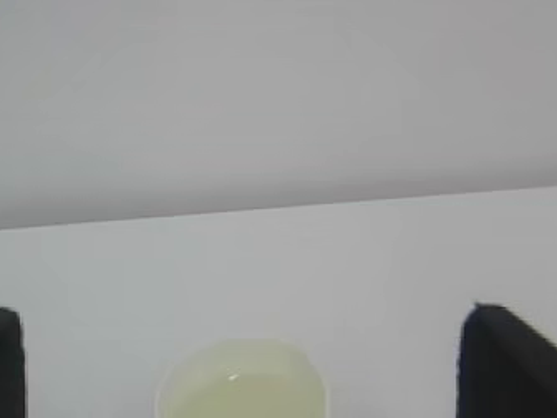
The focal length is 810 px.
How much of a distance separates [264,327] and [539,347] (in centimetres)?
38.1

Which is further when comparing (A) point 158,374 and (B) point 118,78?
(B) point 118,78

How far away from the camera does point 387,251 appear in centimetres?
54.9

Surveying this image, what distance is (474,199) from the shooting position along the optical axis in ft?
1.995

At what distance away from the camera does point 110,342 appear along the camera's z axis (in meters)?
0.463

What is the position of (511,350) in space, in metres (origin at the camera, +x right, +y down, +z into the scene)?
(0.029, 0.017, 0.105)

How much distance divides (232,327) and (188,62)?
6.91 inches

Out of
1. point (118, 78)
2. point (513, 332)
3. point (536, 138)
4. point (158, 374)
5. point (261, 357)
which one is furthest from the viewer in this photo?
point (536, 138)

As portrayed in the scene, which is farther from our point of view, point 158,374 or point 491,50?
point 491,50

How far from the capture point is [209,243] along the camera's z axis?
54.6 cm

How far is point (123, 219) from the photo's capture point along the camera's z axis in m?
0.600

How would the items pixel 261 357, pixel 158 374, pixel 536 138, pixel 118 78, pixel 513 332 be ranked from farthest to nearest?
pixel 536 138 > pixel 118 78 > pixel 158 374 > pixel 261 357 > pixel 513 332

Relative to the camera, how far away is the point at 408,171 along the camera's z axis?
621mm

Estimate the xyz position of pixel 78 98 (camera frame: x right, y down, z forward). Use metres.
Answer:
(-0.132, -0.073, 0.530)

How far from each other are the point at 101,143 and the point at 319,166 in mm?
160

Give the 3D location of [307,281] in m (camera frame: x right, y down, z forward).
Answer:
(0.018, 0.045, 0.518)

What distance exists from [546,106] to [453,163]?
0.077m

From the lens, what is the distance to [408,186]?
631mm

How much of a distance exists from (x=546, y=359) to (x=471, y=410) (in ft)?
0.062

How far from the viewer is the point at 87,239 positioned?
541 millimetres

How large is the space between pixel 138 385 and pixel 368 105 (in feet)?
0.847

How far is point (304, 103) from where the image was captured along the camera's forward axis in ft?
1.859
